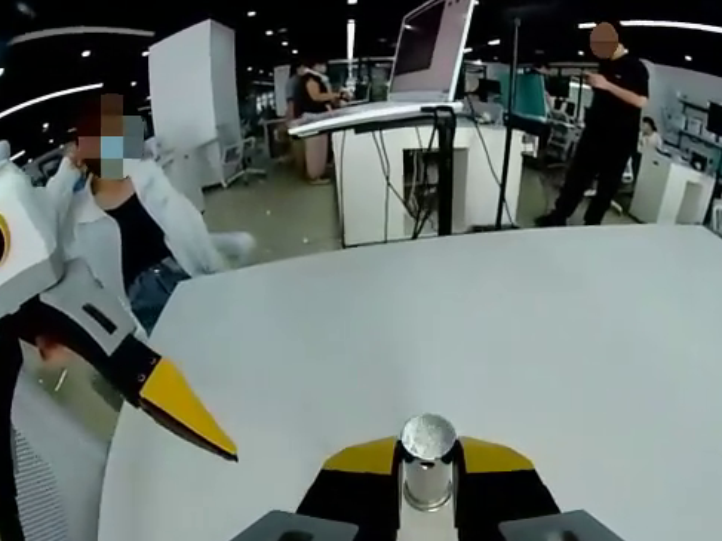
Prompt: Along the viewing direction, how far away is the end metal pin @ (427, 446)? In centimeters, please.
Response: About 9.9 cm.

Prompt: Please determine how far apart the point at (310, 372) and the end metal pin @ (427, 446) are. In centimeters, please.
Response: approx 16.0 cm

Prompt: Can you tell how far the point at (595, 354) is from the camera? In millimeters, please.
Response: About 213 mm from the camera.

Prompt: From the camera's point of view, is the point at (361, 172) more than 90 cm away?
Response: Yes

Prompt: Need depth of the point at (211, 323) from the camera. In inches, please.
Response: That's 12.4 in.

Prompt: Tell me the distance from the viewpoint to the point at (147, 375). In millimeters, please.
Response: Looks like 103 mm.

